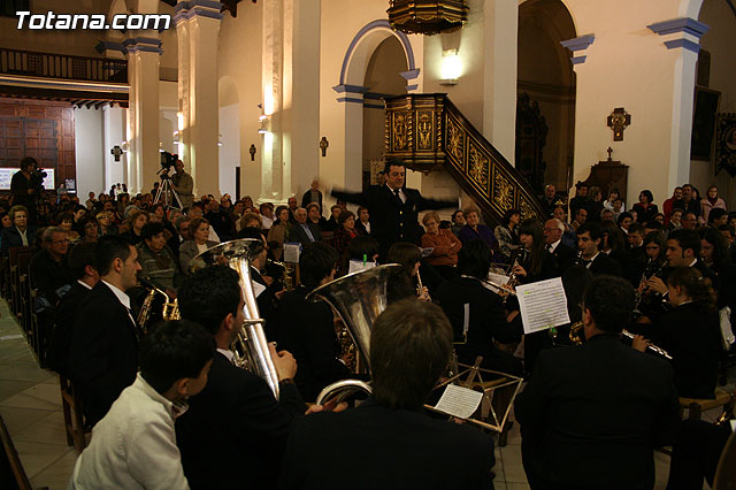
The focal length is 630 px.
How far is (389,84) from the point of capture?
1791cm

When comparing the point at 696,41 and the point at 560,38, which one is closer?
the point at 696,41

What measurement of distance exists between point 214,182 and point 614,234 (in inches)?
368

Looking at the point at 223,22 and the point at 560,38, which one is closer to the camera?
the point at 560,38

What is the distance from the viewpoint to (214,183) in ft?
42.3

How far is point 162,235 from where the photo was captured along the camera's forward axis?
17.9ft

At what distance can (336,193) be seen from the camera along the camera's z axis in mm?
4969

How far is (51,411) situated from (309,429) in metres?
3.77

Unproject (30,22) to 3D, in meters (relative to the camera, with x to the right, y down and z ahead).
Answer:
(-10.93, -7.20, 20.33)

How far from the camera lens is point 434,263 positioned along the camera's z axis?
21.4ft

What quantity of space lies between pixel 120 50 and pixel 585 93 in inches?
617

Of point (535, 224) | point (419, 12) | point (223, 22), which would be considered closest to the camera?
point (535, 224)

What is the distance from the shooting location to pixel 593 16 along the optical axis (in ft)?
40.8

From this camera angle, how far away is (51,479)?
3.43 m

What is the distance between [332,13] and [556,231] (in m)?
12.5

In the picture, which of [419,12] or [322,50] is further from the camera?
[322,50]

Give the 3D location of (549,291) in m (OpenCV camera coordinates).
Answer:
(0.96, 0.25, 3.33)

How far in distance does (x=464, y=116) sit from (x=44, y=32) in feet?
60.4

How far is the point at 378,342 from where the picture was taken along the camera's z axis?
148 cm

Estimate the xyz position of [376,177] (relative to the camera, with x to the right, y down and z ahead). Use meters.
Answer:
(0.23, -1.77, 16.53)

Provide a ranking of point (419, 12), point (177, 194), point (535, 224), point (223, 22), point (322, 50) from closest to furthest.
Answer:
point (535, 224), point (419, 12), point (177, 194), point (322, 50), point (223, 22)

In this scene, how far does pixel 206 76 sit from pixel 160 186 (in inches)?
98.3

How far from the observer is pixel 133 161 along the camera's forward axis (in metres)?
17.2
